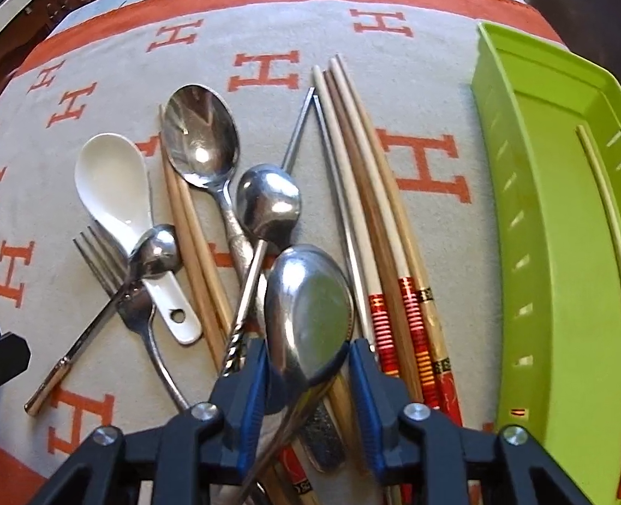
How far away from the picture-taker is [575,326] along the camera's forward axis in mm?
126

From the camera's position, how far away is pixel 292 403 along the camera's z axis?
95 mm

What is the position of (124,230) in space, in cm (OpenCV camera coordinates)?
(-9.5, -1.2, 15.2)

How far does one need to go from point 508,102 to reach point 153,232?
0.602ft

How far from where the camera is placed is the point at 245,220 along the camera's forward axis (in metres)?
0.151

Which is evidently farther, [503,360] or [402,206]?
[402,206]

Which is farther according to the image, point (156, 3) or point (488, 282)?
point (156, 3)

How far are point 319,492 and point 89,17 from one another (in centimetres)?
54.9

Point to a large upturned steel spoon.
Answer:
[308,306]

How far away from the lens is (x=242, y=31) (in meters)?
0.221

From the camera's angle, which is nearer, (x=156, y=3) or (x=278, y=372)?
(x=278, y=372)

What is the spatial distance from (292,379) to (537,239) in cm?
10.1

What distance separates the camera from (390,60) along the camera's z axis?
0.648ft

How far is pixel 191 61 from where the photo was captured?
0.210 m

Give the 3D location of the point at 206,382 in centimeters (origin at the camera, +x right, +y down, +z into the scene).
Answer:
(-4.5, 5.6, 13.1)

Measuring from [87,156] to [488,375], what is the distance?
0.743ft

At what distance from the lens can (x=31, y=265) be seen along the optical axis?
15.8 cm

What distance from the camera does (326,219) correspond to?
0.156 meters
